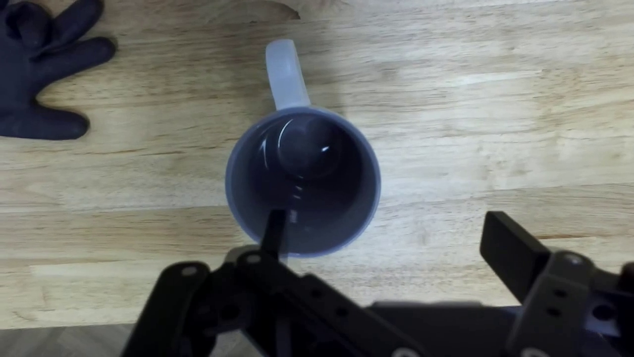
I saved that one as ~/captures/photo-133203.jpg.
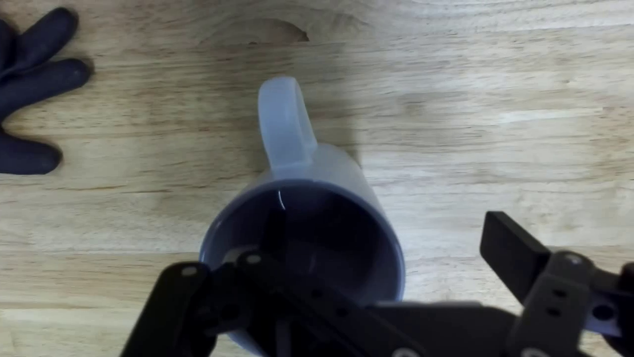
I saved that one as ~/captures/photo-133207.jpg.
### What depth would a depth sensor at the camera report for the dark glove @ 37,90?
Somewhere near 0.245 m.

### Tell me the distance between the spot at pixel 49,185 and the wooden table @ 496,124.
Roughly 0.333 m in a straight line.

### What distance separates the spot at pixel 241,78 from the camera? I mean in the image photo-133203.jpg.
Depth: 0.303 m.

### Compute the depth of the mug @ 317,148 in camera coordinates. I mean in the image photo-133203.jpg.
Estimated at 0.313 m.

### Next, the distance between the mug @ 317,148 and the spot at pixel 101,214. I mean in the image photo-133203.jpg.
About 0.211 m apart.

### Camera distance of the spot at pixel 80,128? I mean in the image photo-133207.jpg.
Somewhere near 0.266 m.

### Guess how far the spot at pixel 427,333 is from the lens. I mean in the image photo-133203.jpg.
Estimated at 0.087 m.

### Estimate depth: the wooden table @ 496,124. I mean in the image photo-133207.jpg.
The depth is 0.249 m.

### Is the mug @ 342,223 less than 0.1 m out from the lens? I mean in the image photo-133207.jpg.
nope

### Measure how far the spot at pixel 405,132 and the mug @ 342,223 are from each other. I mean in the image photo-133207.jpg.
Approximately 0.079 m.

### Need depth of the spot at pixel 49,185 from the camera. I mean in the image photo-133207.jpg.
Roughly 0.280 m from the viewpoint.

